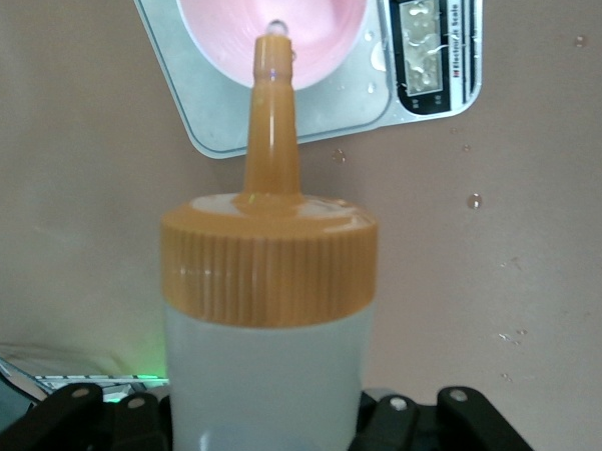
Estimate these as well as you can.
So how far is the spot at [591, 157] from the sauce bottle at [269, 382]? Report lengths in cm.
29.5 centimetres
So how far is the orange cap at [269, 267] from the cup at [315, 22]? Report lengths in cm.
19.3 centimetres
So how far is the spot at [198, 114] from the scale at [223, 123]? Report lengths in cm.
1.8 centimetres
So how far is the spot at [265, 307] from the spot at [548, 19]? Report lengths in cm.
26.5 centimetres
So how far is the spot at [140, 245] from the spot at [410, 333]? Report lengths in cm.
28.6 centimetres
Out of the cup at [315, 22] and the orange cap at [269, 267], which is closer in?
the orange cap
